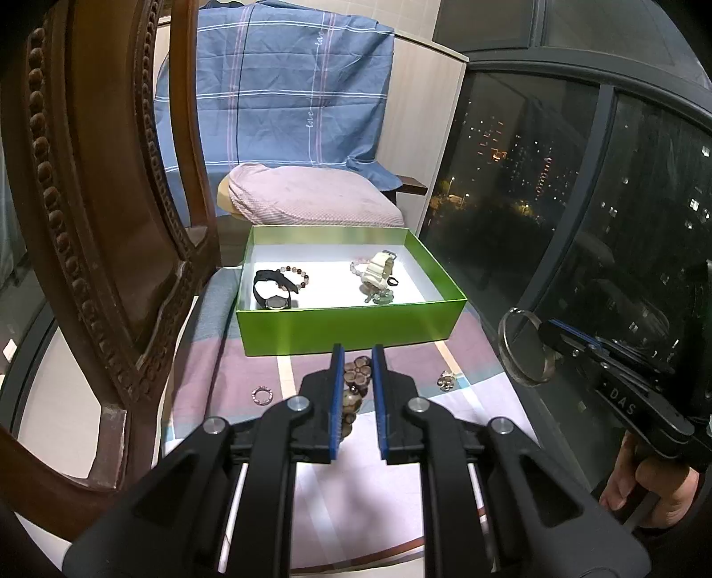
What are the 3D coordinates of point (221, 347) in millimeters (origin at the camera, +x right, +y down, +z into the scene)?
(-159, 78, 292)

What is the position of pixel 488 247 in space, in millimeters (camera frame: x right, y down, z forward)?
(531, -138, 992)

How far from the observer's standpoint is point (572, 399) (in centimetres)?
57.1

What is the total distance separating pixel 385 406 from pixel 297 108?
3.572 feet

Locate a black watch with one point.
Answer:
(272,289)

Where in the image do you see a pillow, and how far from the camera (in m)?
(312,200), 0.507 m

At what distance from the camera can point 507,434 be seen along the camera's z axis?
2.23 inches

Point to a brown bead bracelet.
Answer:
[355, 383]

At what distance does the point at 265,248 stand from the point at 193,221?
0.136 meters

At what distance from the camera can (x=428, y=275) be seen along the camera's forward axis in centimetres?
41.7

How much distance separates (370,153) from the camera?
104.8cm

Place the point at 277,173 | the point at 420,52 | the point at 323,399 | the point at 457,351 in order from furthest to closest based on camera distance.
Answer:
the point at 420,52 > the point at 277,173 > the point at 457,351 > the point at 323,399

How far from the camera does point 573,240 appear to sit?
0.609 m

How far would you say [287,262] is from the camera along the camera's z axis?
45.3 centimetres

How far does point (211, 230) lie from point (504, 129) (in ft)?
3.501

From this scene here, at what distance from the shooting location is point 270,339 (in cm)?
28.5

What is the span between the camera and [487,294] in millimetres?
992

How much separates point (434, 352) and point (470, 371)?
0.184ft

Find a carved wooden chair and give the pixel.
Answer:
(89, 200)

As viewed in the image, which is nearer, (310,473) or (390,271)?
(310,473)

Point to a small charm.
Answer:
(445,378)

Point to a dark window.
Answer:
[543, 196]

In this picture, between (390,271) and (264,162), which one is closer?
(390,271)
